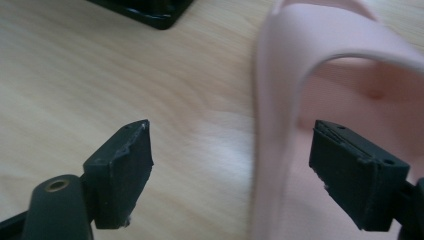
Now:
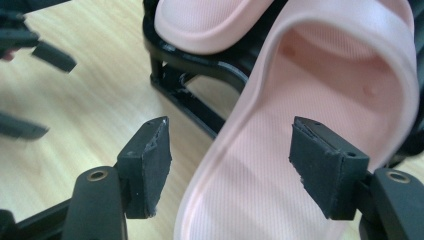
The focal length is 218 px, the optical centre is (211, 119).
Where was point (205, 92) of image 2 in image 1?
out of view
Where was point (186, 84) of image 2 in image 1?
out of view
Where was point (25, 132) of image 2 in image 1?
out of view
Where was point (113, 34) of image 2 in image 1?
out of view
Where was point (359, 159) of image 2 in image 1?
on the gripper
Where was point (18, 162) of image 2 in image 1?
out of view
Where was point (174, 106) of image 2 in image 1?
out of view
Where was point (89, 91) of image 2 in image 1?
out of view
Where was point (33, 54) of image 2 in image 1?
out of view
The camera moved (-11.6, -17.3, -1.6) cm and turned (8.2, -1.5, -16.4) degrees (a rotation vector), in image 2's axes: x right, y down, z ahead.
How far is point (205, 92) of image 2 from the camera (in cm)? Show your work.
Same point in image 1: out of view, so can't triangulate
Depth by eye ≈ 32.4 cm
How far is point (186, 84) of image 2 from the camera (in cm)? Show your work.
Same point in image 1: out of view, so can't triangulate
Depth by eye ≈ 32.8 cm
